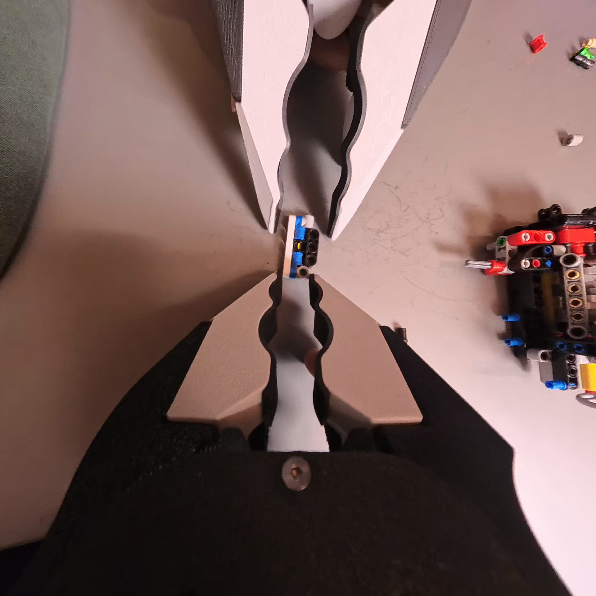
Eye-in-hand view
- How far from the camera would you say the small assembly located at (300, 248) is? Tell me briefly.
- Around 6.1 inches.
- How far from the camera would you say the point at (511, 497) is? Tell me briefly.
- Around 2.0 inches.
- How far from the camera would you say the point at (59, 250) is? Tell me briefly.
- Around 5.6 inches.
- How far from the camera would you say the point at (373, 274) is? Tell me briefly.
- Around 6.4 inches.
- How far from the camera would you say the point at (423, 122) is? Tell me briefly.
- Around 7.0 inches.
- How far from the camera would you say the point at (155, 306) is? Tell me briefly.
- Around 5.8 inches.
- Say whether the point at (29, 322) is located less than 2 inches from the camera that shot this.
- No.
